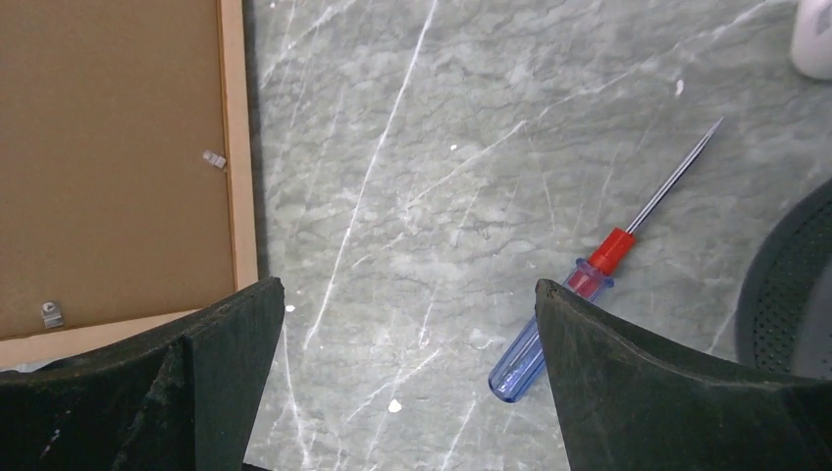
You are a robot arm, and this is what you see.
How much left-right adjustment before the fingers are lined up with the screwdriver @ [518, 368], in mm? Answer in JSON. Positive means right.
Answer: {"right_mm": 61}
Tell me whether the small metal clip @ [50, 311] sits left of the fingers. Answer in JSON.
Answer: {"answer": true}
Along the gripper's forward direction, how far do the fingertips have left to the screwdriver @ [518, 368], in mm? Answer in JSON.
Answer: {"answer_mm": 18}
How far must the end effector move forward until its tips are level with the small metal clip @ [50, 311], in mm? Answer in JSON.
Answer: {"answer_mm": 39}
